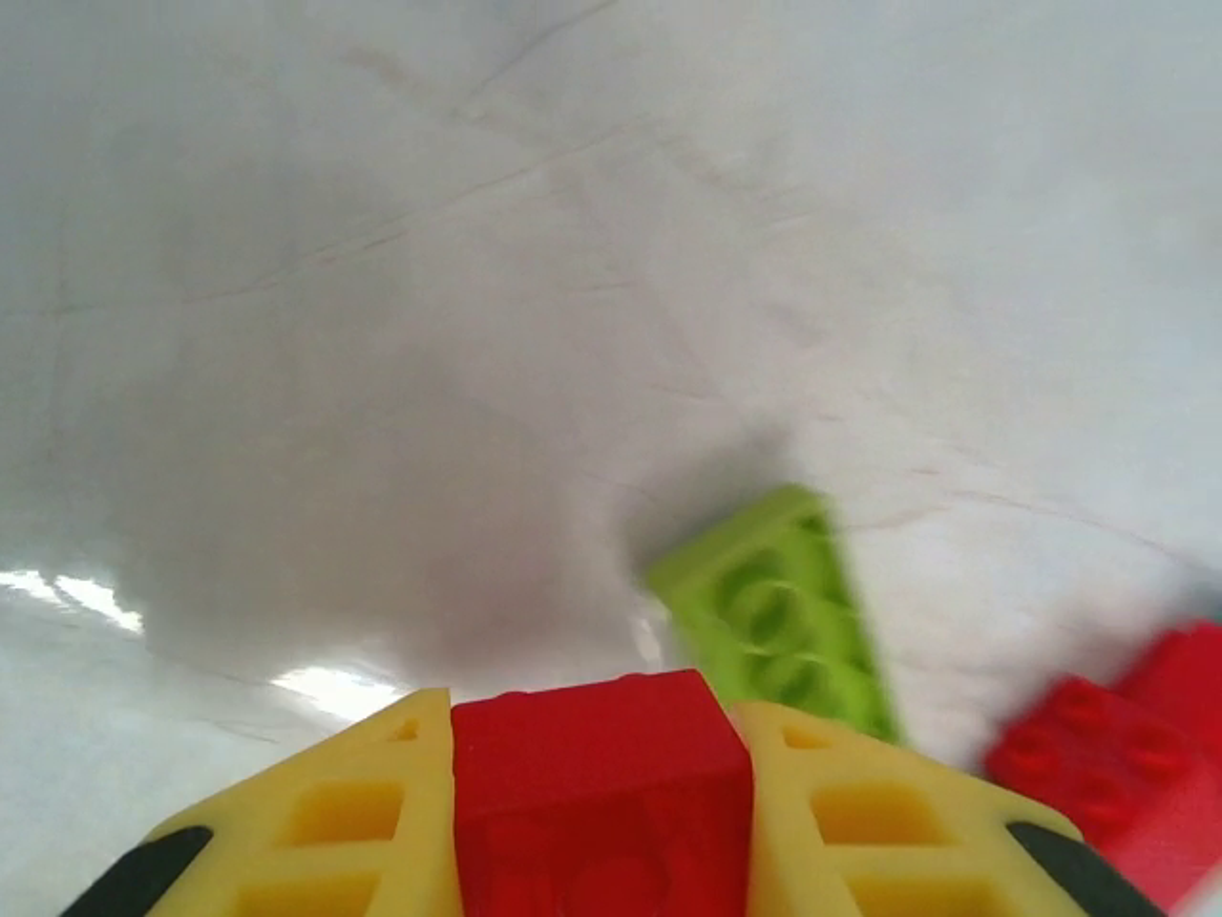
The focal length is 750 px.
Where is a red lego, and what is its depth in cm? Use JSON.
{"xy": [604, 793], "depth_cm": 6.9}
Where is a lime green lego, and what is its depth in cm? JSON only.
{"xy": [757, 597], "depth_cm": 12.0}
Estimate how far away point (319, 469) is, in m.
0.102
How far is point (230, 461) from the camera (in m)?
0.098
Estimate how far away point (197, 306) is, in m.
0.092
